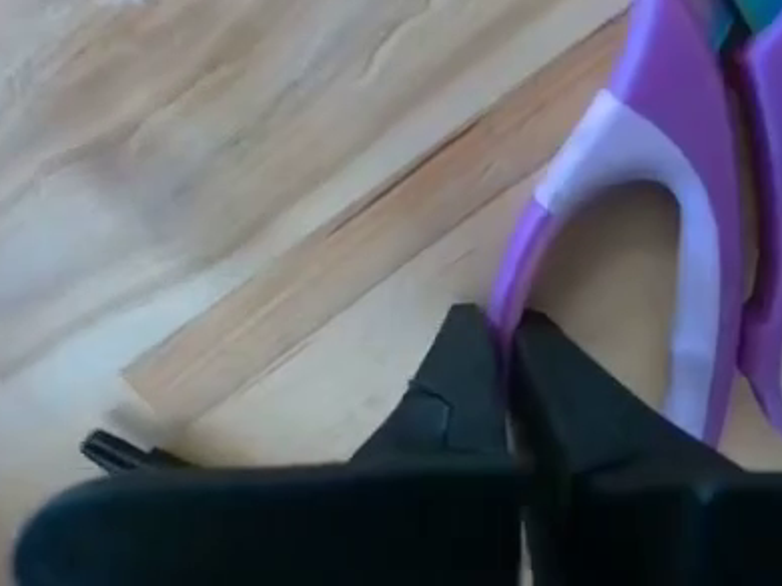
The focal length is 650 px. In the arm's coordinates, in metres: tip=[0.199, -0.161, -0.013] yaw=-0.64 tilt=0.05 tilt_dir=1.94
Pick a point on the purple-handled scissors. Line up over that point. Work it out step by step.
Purple-handled scissors: at (654, 135)
Where the gripper would land: (515, 343)
Gap right in the picture ≈ 0.016 m
Gap up in the picture ≈ 0.039 m
Picture right, in the arm's axes = (cos(yaw), sin(yaw)) = (cos(-0.64), sin(-0.64)) = (0.802, -0.597)
Picture up, in the arm's axes = (-sin(yaw), cos(yaw)) = (0.597, 0.802)
Move = gap right × picture right + gap up × picture up = 0.016 × (0.802, -0.597) + 0.039 × (0.597, 0.802) = (0.036, 0.022) m
New position = tip + move = (0.199, -0.161) + (0.036, 0.022) = (0.235, -0.139) m
Distance to move = √(0.036² + 0.022²) = 0.042 m
Lined up to begin with (within 0.02 m)? 0.042 ≥ 0.02, so no
